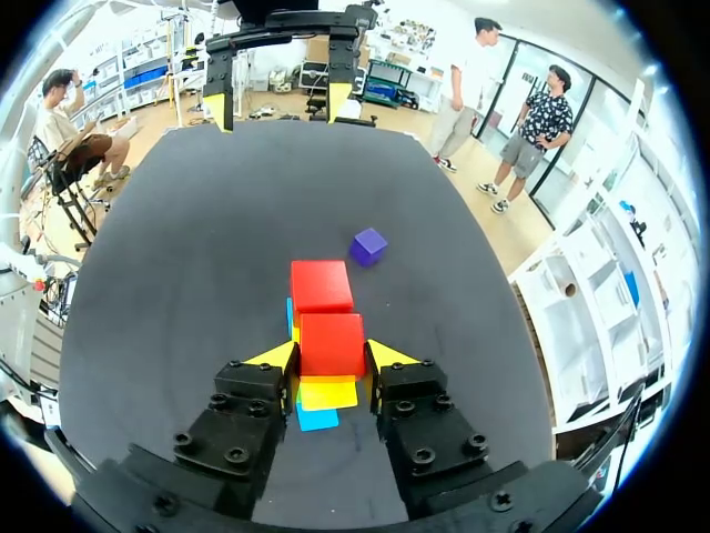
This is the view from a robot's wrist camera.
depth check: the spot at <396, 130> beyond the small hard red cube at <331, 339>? Yep.
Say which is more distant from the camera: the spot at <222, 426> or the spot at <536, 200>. The spot at <536, 200>.
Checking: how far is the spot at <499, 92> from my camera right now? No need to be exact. Approx. 8 feet.
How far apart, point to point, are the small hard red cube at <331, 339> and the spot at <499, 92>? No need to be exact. Approx. 15 feet.
